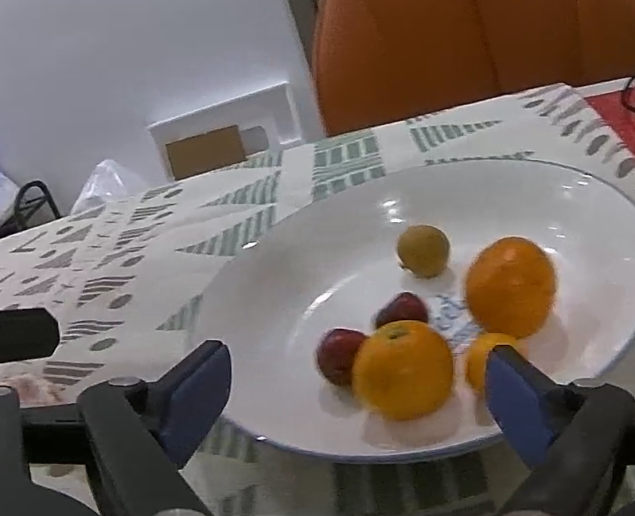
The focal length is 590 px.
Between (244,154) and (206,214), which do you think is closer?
(206,214)

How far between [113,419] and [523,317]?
0.595 feet

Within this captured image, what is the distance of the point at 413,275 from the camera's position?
30.2 cm

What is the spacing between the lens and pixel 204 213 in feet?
1.551

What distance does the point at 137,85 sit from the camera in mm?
1722

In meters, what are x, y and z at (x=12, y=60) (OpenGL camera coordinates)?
(-1.014, 0.623, -1.692)

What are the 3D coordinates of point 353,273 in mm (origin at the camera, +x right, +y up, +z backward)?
(19, -8, -317)

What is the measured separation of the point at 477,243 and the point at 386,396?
0.121m

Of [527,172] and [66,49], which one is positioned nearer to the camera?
[527,172]

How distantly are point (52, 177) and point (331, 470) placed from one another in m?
1.941

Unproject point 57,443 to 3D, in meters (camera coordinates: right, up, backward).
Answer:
(-0.042, -0.030, -0.087)

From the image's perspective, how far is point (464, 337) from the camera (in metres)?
0.254

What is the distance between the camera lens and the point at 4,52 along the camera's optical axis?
168.0cm

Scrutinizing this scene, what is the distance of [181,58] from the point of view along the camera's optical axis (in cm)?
167.7

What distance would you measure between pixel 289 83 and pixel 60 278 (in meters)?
1.352

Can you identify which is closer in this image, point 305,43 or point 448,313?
point 448,313

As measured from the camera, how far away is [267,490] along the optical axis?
0.216 meters

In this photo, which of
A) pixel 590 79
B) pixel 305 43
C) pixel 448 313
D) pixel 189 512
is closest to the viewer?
pixel 189 512

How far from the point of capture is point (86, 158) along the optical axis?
1852 mm

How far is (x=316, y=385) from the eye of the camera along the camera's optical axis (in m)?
0.256

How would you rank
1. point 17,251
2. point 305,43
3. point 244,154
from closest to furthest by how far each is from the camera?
point 17,251 < point 305,43 < point 244,154

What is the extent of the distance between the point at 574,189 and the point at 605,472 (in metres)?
0.228

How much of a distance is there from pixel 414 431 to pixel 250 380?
7.3cm
